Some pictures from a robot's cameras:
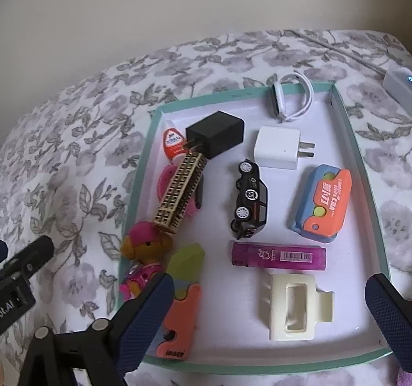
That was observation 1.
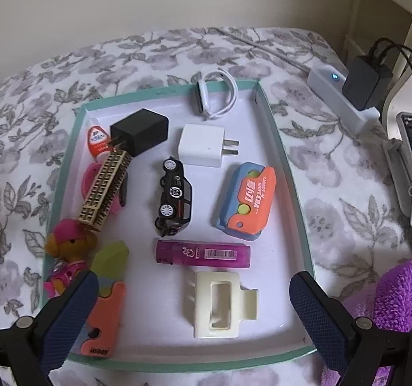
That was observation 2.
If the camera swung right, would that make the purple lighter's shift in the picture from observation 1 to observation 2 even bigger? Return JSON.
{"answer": "yes"}
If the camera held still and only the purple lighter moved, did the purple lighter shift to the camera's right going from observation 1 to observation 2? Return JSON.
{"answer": "no"}
